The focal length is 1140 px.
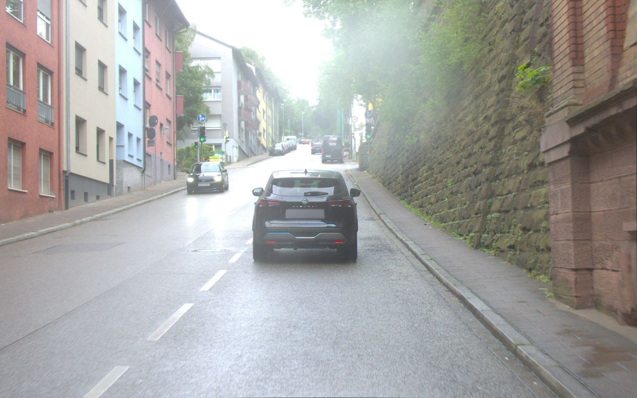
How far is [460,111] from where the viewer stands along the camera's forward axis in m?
30.4

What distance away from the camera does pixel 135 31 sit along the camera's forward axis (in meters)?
52.0

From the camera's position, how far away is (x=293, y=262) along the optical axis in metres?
18.8

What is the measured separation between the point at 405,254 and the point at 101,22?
25310mm

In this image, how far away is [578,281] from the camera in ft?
39.5

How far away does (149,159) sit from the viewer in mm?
54750

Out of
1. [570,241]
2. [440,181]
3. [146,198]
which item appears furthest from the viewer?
[146,198]

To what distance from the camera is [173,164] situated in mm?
64441

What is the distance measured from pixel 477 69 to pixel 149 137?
31.0m

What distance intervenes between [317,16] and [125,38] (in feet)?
66.1

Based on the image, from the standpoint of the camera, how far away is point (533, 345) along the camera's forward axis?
10.3 meters

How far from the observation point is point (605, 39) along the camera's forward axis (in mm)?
11594

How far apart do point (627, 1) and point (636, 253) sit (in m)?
2.47

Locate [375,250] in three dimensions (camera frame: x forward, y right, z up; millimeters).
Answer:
(22929, 1181, -1116)

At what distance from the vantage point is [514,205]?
19.3 m

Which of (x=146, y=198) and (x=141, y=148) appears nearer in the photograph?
(x=146, y=198)

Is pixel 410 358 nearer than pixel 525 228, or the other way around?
pixel 410 358

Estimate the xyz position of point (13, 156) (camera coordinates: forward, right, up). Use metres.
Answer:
(32.22, -8.59, 1.09)

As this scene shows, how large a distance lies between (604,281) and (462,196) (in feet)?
49.1

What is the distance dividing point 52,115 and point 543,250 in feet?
79.6

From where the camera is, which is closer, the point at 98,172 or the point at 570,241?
the point at 570,241

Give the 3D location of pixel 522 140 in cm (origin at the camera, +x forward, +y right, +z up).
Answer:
(1967, 357, 94)

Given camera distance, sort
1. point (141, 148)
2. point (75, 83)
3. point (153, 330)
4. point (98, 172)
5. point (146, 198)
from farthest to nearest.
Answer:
point (141, 148) → point (146, 198) → point (98, 172) → point (75, 83) → point (153, 330)
